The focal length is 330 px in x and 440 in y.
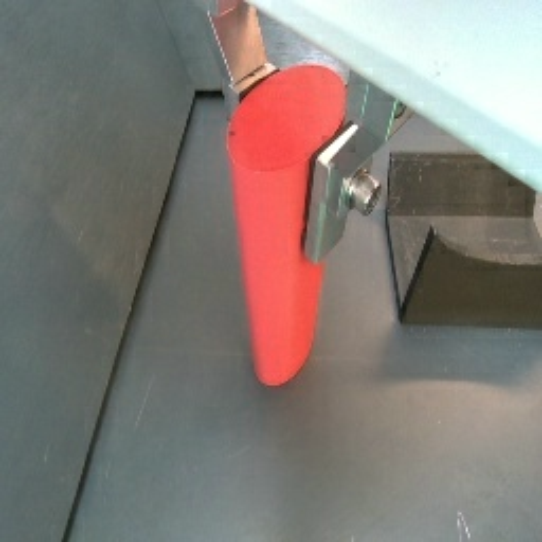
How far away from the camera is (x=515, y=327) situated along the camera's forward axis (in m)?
0.238

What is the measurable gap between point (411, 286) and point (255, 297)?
115mm

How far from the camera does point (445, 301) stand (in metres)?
0.226

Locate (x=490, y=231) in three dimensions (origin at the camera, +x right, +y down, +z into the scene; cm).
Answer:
(18.7, -2.6, 27.2)

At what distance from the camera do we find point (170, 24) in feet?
1.281

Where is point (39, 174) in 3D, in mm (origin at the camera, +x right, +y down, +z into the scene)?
(-163, -54, 238)

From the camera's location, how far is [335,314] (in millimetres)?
256

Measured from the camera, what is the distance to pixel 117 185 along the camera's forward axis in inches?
11.15

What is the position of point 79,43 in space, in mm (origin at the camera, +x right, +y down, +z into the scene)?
(-165, -154, 293)

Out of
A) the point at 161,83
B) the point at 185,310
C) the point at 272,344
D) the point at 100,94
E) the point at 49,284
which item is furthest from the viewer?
the point at 161,83

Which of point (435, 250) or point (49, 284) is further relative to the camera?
point (49, 284)

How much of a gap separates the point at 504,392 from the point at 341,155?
0.189 metres

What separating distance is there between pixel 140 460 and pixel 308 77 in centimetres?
20.0

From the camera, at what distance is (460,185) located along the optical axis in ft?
0.909

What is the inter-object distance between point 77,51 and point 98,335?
0.192 meters

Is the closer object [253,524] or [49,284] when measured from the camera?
[253,524]

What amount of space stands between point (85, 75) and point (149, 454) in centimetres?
24.5

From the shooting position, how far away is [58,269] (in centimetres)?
23.0

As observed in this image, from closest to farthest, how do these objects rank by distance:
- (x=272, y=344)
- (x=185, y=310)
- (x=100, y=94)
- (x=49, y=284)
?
1. (x=272, y=344)
2. (x=49, y=284)
3. (x=185, y=310)
4. (x=100, y=94)

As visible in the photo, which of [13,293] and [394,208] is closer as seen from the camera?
[13,293]

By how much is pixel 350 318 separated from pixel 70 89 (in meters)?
0.268

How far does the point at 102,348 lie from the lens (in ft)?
0.782

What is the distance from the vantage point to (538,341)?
0.234m
